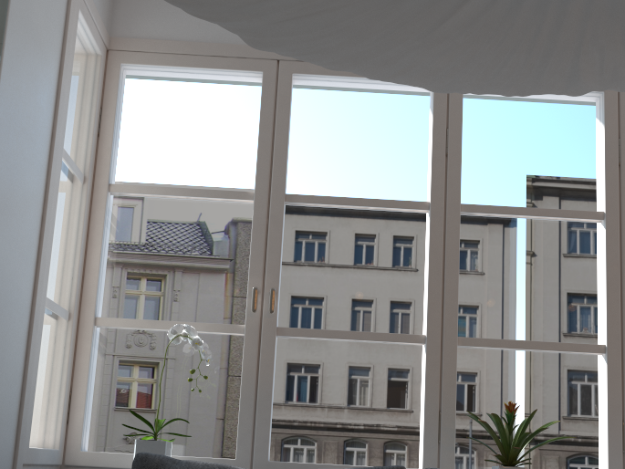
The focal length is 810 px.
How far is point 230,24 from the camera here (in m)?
1.24

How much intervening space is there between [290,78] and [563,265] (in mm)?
52111

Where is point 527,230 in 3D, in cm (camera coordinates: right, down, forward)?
(1438, -25, 5409)

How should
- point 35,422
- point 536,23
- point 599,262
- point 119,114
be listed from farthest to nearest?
1. point 119,114
2. point 599,262
3. point 35,422
4. point 536,23

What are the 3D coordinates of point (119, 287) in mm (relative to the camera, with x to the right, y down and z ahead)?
(-14647, 4083, 61492)

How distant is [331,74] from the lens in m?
3.33

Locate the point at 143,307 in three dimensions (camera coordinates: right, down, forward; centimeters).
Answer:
(-1279, 551, 6106)

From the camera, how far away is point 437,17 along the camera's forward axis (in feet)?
3.57

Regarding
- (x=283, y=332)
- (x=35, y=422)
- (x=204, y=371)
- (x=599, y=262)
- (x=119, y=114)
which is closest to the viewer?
(x=283, y=332)

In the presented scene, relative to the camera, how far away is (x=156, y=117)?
3088cm

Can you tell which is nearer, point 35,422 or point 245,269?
point 35,422

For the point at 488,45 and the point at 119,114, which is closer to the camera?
the point at 488,45

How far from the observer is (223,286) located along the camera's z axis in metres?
60.6

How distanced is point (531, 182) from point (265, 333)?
176 feet

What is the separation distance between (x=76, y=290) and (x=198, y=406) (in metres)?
57.6

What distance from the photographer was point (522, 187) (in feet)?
90.1

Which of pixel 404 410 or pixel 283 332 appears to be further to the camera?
pixel 404 410

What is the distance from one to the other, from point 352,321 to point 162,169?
1213 inches

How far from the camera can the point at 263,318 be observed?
3046 mm

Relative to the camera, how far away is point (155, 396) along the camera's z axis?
59295mm

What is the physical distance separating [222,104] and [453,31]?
3007 cm

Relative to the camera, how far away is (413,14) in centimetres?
108

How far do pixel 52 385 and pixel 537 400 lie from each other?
39650 mm
